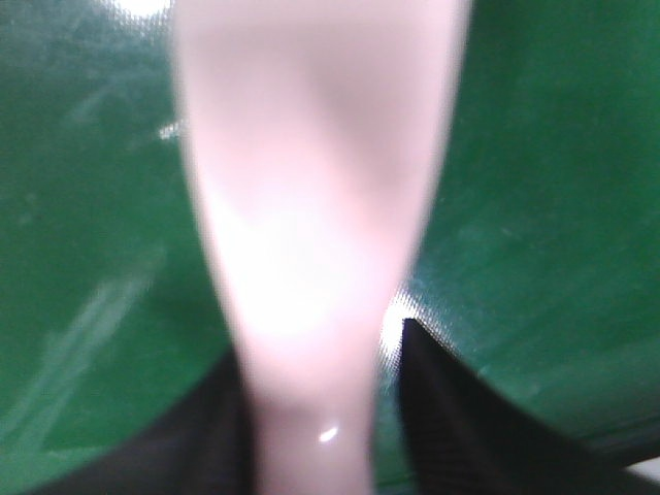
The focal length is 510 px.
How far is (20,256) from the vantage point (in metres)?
0.145

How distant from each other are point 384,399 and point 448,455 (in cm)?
10.4

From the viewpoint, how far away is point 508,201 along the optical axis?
0.149m

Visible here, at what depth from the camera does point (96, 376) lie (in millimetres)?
167

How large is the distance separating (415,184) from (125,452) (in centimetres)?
9.9

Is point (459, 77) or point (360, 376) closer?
point (360, 376)

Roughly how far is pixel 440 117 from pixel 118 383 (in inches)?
5.19

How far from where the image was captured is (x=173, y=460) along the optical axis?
6.6 cm

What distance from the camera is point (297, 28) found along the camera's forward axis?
0.092 meters

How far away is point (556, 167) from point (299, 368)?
0.313 ft

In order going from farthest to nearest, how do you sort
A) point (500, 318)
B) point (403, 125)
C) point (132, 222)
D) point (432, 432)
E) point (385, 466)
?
point (385, 466)
point (500, 318)
point (132, 222)
point (403, 125)
point (432, 432)

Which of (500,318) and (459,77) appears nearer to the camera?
(459,77)

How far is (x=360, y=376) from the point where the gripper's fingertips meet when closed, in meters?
0.022

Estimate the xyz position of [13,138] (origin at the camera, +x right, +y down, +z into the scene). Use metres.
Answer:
(-0.080, -0.023, 0.130)

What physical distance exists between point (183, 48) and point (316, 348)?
7.8 centimetres

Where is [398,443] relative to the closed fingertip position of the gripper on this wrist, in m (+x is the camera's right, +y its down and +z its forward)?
(0.025, 0.050, 0.071)

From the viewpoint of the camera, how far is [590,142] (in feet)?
0.467

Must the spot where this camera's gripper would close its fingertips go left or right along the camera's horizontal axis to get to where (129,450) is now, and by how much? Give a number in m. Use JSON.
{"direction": "left", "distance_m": 0.027}

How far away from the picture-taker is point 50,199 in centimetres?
13.8

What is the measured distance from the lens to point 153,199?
0.140m

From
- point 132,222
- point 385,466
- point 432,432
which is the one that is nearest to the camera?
point 432,432

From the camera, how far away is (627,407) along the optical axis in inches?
7.54

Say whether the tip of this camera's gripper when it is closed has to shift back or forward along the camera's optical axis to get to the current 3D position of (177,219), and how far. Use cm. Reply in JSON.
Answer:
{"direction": "forward", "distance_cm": 2.2}

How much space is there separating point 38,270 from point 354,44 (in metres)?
0.112

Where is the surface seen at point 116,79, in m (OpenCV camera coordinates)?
(-0.052, -0.037, 0.125)

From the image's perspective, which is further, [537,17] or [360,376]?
[537,17]

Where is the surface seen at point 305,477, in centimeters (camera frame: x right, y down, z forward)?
(-0.5, 4.6, 9.4)
